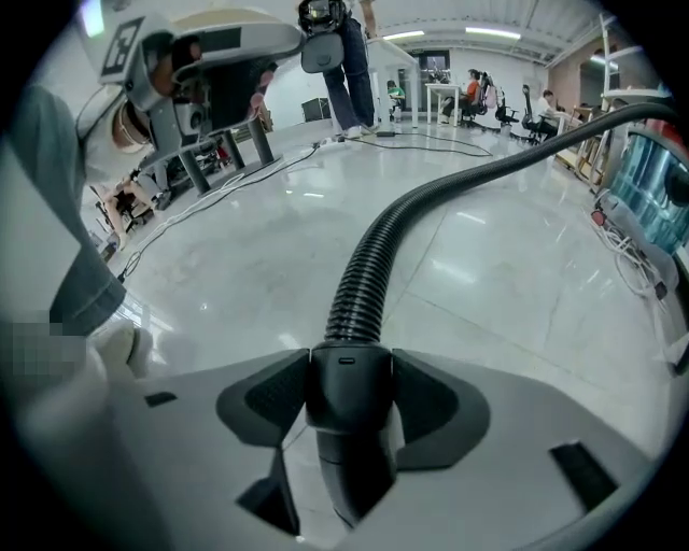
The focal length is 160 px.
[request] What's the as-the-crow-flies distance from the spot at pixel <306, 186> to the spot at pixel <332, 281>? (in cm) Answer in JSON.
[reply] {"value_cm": 31.6}
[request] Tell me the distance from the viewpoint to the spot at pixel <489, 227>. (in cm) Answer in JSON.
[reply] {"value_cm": 19.7}
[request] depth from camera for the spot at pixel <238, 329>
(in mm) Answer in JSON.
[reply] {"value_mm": 152}
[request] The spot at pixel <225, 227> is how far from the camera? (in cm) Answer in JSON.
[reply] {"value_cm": 31.7}
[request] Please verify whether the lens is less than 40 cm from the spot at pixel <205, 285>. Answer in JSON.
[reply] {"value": true}
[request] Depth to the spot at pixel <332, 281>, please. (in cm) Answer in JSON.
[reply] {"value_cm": 17.7}
